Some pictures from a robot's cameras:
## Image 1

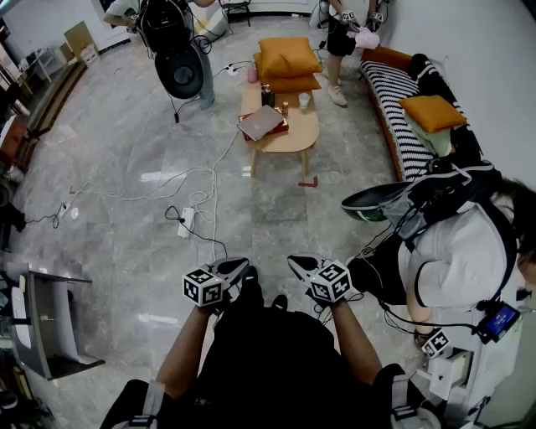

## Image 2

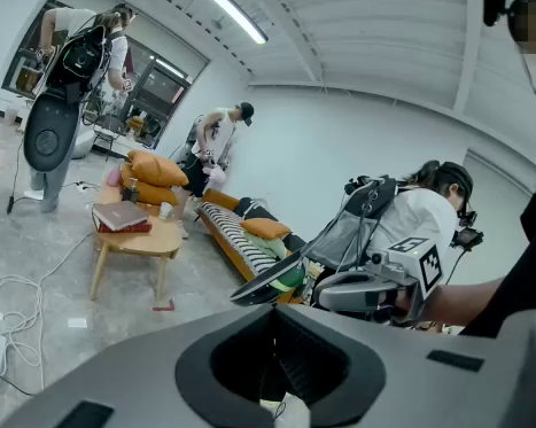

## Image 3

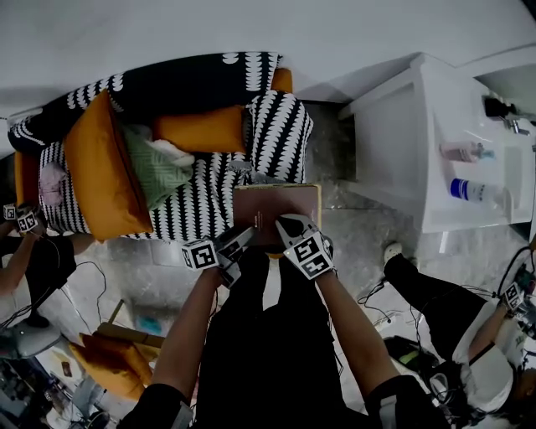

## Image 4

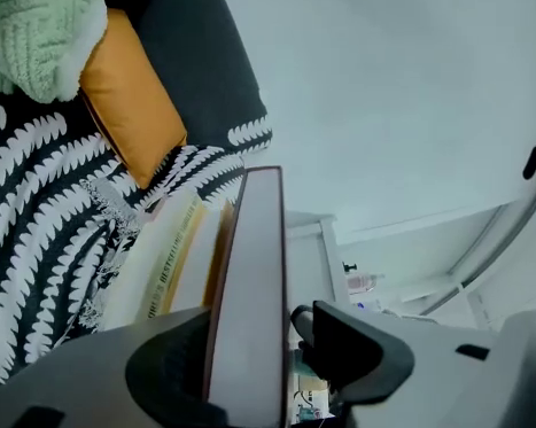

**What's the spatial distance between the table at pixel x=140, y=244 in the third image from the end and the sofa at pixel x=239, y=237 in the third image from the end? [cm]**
Approx. 106.2 cm.

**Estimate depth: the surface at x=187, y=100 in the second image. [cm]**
Approx. 294.2 cm.

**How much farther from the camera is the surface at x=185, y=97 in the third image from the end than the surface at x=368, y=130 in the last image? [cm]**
242.4 cm.

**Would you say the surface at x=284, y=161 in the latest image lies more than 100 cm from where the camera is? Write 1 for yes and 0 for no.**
0

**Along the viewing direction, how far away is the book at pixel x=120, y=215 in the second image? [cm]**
Approx. 66.7 cm.

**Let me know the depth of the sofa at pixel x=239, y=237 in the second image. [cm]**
Approx. 172.1 cm.

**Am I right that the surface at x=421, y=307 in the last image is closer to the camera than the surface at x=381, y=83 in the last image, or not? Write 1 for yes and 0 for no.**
0

